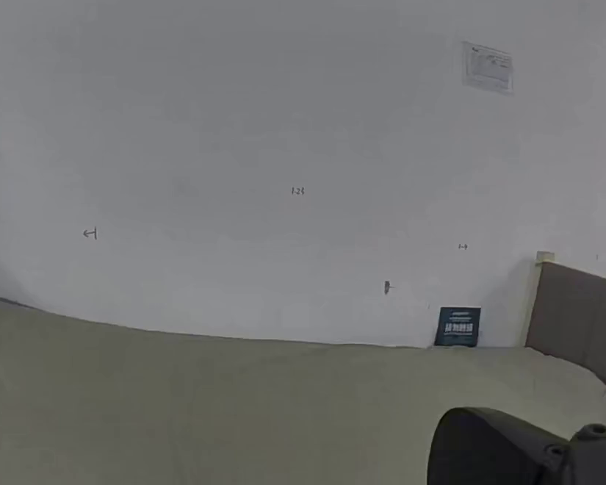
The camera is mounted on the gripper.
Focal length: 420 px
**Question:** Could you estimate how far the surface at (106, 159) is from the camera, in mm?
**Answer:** About 1177 mm

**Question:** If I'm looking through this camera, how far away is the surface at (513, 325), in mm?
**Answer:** About 1499 mm

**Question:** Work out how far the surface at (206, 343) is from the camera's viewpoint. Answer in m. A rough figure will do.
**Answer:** About 1.15 m

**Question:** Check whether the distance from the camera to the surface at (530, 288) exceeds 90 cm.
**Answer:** Yes

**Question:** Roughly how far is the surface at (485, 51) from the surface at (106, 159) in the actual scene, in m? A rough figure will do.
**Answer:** About 1.38 m

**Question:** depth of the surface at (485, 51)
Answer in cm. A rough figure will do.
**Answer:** About 135 cm

